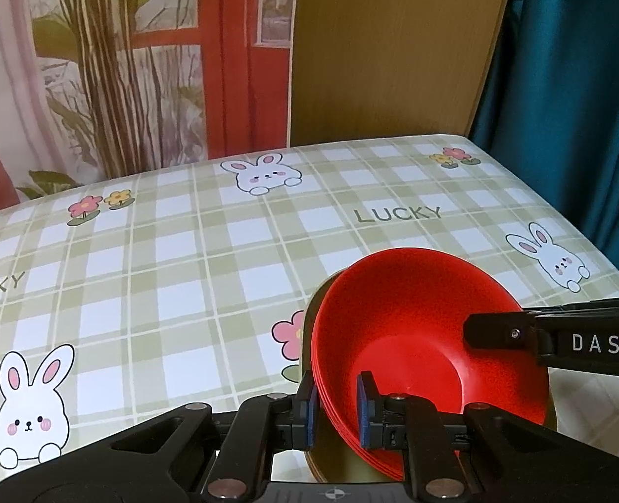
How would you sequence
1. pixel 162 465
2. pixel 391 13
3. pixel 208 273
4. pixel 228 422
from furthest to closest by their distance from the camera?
pixel 391 13, pixel 208 273, pixel 228 422, pixel 162 465

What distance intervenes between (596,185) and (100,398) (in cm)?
61.8

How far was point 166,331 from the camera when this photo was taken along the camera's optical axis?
23.9 centimetres

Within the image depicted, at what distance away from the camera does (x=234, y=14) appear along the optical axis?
1.125ft

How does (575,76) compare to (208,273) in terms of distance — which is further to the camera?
(575,76)

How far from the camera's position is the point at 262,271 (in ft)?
0.939

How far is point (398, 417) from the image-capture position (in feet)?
0.312

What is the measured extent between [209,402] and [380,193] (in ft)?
0.875

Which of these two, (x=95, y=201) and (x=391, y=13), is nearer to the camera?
(x=95, y=201)

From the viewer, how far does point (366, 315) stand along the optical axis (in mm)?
181

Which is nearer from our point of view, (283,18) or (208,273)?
(208,273)

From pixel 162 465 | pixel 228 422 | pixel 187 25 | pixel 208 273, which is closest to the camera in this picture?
pixel 162 465

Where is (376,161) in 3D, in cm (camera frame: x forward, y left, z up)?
(43.3, -8.0, 11.1)

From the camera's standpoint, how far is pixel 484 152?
1.659 feet

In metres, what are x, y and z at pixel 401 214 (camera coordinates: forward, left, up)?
(0.352, -0.090, 0.038)

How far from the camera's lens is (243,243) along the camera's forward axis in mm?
308

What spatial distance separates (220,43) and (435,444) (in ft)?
1.397

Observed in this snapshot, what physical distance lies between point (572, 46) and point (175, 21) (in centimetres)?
49.8

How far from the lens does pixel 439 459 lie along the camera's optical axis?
62 millimetres

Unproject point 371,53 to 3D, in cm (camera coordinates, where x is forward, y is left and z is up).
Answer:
(43.9, -7.9, 27.0)

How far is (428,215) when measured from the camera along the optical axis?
35.5 cm

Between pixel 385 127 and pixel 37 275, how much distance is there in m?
0.493
